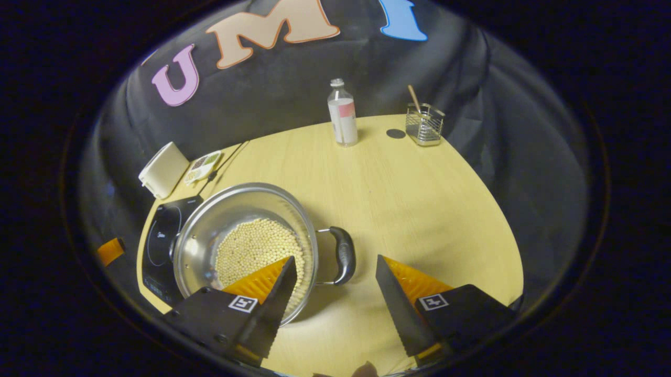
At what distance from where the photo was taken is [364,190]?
316mm

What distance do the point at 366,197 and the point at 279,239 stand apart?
17.8cm

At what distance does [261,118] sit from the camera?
489 mm

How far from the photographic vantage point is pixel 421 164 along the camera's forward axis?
0.336 m

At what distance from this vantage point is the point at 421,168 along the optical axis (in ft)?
1.075

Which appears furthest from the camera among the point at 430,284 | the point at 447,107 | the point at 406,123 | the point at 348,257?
the point at 447,107

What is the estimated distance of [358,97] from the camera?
0.453 m

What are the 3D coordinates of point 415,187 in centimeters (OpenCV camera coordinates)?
(15.3, -1.1, 29.9)

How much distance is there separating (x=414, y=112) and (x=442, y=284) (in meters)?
0.413

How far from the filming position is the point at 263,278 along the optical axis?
0.099m

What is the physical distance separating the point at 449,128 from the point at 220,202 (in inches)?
31.62

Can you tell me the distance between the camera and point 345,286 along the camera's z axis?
0.207 meters

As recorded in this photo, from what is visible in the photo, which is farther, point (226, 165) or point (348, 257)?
point (226, 165)

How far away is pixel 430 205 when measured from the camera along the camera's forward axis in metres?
0.268

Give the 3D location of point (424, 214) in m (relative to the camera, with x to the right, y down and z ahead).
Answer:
(0.152, 0.044, 0.259)

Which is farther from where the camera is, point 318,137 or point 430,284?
point 318,137

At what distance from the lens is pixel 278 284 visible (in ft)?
0.311

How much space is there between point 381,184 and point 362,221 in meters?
0.096

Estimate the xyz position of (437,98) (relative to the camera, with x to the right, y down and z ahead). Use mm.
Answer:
(362, -382, 430)

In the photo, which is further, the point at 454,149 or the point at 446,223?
the point at 454,149

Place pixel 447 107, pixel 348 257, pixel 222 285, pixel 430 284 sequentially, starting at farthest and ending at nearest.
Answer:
pixel 447 107, pixel 222 285, pixel 348 257, pixel 430 284

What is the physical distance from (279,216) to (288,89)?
0.427 metres

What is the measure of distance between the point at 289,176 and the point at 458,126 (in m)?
0.687
